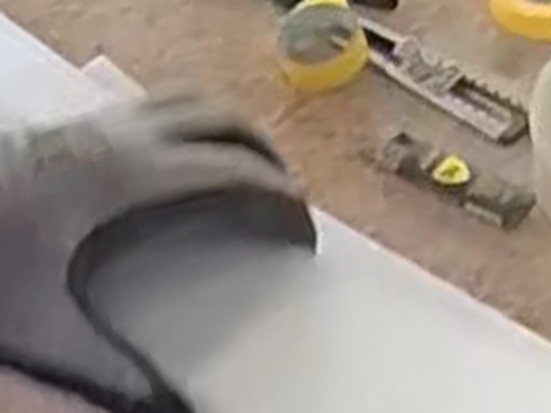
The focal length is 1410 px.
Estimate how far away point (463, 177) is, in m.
0.681
